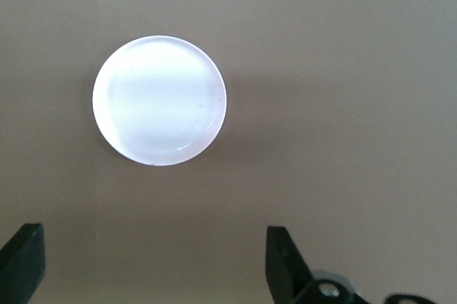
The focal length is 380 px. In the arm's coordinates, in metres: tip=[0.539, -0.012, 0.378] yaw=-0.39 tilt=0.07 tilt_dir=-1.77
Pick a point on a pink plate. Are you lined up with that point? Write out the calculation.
Pink plate: at (160, 101)
Where the gripper would land: (170, 89)
Offset right in the image ≈ -0.013 m
Offset up in the image ≈ -0.016 m
Image right, in the arm's axes = (cos(yaw), sin(yaw)) = (cos(-0.39), sin(-0.39)) = (0.925, -0.380)
Image up, in the arm's axes = (-sin(yaw), cos(yaw)) = (0.380, 0.925)
Move = offset right · image right + offset up · image up = -0.013 · (0.925, -0.380) + (-0.016) · (0.380, 0.925) = (-0.018, -0.010) m
Target = tip + move = (0.539, -0.012) + (-0.018, -0.010) = (0.521, -0.022) m
Length of the move = √((-0.018)² + (-0.010)²) = 0.021 m
Lined up (within 0.02 m)? 0.021 ≥ 0.02, so no
